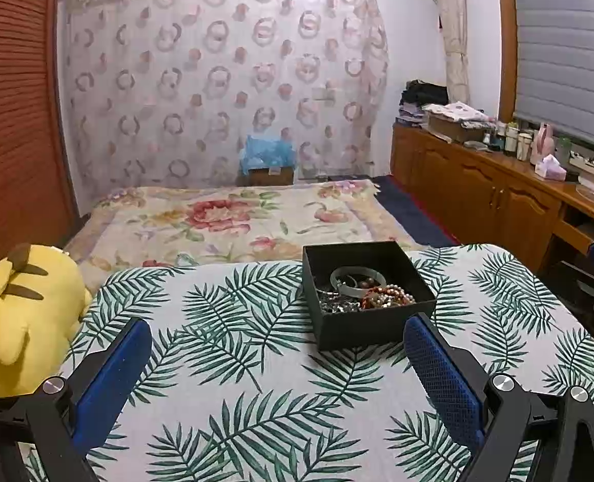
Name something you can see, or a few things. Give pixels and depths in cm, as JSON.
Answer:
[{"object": "yellow plush toy", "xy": [18, 316], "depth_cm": 39.1}]

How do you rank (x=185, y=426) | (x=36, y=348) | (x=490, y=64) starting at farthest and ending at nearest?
(x=490, y=64) → (x=36, y=348) → (x=185, y=426)

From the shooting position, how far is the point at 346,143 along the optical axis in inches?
87.49

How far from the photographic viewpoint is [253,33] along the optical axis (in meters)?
1.750

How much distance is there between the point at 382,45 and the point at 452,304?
2.202m

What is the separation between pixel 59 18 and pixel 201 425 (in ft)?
8.291

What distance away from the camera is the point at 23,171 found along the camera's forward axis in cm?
73.5

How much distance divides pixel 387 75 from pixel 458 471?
242.0 centimetres

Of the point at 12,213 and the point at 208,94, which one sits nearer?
the point at 12,213

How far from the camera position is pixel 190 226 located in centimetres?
116.1

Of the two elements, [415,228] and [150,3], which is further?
[150,3]

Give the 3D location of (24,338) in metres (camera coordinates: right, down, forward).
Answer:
(-0.468, 0.178, 0.374)

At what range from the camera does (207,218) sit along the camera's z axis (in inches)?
48.21

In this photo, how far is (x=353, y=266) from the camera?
416 millimetres

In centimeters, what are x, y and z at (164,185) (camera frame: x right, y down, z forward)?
(-94.6, -39.4, 209.0)

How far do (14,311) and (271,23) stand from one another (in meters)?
2.117

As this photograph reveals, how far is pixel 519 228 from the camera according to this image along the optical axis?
48.65 inches

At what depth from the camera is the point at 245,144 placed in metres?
2.112
